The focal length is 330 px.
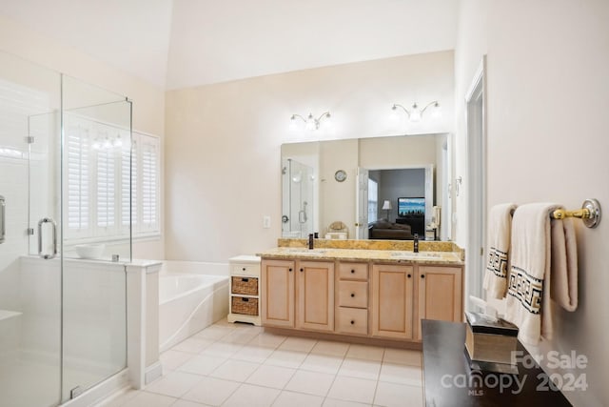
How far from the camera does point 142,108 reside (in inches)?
157

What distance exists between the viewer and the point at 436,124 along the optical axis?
3.40m

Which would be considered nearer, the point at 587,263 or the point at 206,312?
the point at 587,263

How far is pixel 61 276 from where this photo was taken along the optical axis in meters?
2.24

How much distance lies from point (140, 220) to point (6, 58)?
6.98ft

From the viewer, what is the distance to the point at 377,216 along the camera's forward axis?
3537mm

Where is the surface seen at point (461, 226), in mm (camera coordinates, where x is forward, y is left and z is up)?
(2838, -1372, -199)

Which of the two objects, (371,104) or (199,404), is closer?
(199,404)

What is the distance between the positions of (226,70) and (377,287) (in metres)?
3.06

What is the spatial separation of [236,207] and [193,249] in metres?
0.82

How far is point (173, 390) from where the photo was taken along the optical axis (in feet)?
7.58

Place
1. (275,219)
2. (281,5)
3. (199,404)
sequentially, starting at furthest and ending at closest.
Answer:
1. (275,219)
2. (281,5)
3. (199,404)

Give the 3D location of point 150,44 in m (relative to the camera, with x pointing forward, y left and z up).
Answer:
(3.70, 1.75, 1.81)

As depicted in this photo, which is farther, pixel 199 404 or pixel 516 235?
pixel 199 404

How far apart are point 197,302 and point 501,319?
2964 mm

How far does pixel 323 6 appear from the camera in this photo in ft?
10.6

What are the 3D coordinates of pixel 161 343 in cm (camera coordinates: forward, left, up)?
(293, 129, -126)

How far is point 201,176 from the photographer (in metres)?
4.18

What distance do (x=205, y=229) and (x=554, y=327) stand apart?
3725 millimetres

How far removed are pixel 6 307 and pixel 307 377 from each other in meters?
2.07

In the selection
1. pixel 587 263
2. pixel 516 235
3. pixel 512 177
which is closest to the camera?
pixel 587 263

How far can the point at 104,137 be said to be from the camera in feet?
8.39

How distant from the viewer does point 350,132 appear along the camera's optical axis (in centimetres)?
367
